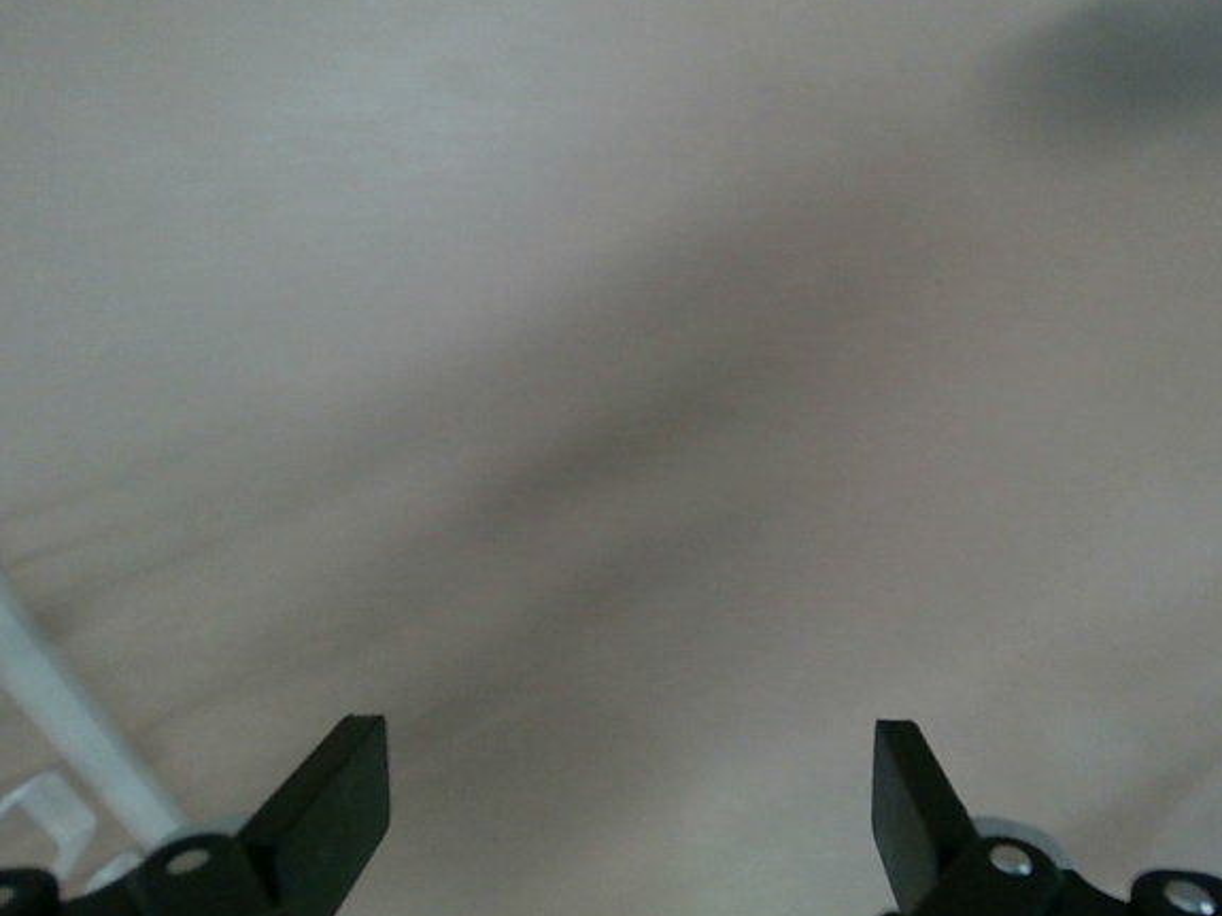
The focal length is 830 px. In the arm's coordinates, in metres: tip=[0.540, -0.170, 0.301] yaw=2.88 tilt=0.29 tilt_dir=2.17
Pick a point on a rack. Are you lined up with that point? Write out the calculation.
Rack: pixel (64, 721)
Going straight down, the gripper lands at: (544, 393)
Offset right in the image ≈ -0.261 m
Offset up in the image ≈ -0.156 m
Image right, in the arm's axes = (cos(yaw), sin(yaw)) = (cos(2.88), sin(2.88)) = (-0.966, 0.259)
Image up, in the arm's axes = (-sin(yaw), cos(yaw)) = (-0.259, -0.966)
Move = offset right × image right + offset up × image up = -0.261 × (-0.966, 0.259) + (-0.156) × (-0.259, -0.966) = (0.293, 0.083) m
Target = tip + move = (0.540, -0.170) + (0.293, 0.083) = (0.833, -0.087) m
Length of the move = √(0.293² + 0.083²) = 0.305 m
Lined up (within 0.02 m)? 0.305 ≥ 0.02, so no
